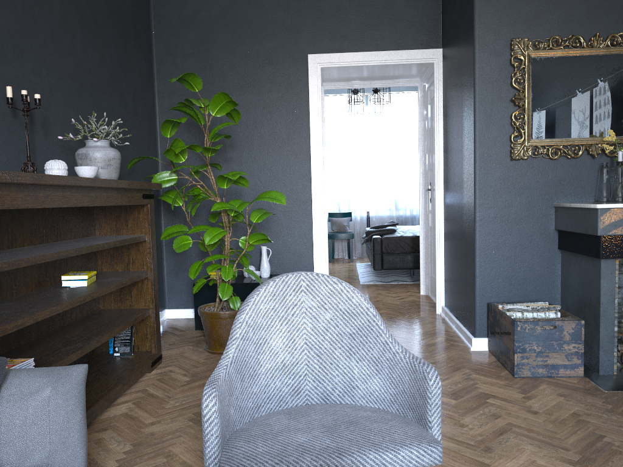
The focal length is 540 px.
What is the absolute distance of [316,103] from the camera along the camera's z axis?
4646 millimetres

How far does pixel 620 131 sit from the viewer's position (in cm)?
345

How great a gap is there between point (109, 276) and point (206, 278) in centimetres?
146

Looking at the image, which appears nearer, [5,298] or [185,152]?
[5,298]

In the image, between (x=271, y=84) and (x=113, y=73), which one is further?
(x=271, y=84)

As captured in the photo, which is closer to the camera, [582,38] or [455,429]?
[455,429]

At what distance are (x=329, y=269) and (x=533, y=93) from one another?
15.9ft

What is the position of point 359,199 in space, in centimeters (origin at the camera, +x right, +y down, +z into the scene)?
(82, -73, 922)

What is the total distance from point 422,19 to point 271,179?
6.14ft

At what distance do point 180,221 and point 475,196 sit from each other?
102 inches

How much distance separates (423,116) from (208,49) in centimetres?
224

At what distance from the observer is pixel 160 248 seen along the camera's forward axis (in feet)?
15.8

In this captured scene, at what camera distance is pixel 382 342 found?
162cm

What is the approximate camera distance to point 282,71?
184 inches

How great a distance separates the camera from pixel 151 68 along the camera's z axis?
4692mm

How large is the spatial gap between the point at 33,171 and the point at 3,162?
0.17m

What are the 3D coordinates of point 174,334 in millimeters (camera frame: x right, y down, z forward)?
(-1087, 734, 4272)

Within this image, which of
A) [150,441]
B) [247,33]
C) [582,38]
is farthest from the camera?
[247,33]

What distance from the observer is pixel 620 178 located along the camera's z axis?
330 centimetres

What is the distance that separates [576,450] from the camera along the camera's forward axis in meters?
2.18

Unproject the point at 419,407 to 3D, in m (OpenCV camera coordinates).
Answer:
(0.30, 0.46, 1.51)

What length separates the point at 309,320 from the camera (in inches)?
66.5

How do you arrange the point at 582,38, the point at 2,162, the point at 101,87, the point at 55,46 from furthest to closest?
the point at 101,87
the point at 582,38
the point at 55,46
the point at 2,162
